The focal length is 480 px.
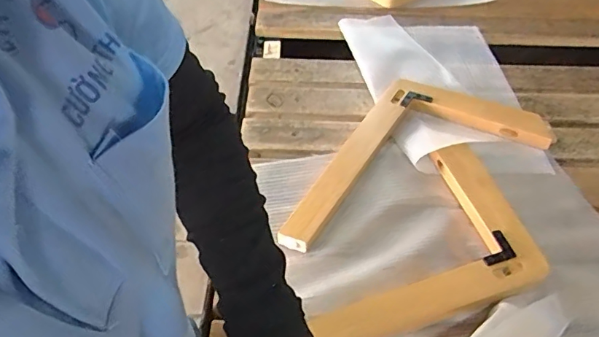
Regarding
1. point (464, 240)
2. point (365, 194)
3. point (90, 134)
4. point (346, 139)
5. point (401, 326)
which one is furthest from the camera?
point (346, 139)

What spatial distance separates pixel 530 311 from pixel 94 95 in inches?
23.80

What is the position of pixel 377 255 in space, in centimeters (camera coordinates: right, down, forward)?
(11.6, 13.0, 71.0)

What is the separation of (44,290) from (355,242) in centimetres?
58.8

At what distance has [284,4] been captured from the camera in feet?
4.14

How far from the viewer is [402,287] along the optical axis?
2.163ft

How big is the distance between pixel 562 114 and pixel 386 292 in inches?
22.60

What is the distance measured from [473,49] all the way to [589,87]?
25.3 cm

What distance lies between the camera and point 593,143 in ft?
2.90

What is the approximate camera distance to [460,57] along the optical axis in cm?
107.3

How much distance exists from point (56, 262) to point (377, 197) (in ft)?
2.16

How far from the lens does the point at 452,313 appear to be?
63.5 cm

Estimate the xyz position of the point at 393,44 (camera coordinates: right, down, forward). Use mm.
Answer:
(223, -292, 1126)

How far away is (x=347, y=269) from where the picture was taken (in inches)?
27.25

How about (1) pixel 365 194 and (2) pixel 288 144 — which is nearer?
(1) pixel 365 194

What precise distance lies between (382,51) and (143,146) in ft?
3.09

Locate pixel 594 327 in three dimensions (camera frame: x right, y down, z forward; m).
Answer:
(0.387, 0.209, 0.624)

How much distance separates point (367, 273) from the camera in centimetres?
68.5

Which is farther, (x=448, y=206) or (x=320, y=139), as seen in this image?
(x=320, y=139)

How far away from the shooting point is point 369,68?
1037 mm

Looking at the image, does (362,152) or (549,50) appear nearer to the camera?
(362,152)

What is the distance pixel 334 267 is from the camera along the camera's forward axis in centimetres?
69.5

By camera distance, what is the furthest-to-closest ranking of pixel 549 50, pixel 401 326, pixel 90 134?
1. pixel 549 50
2. pixel 401 326
3. pixel 90 134
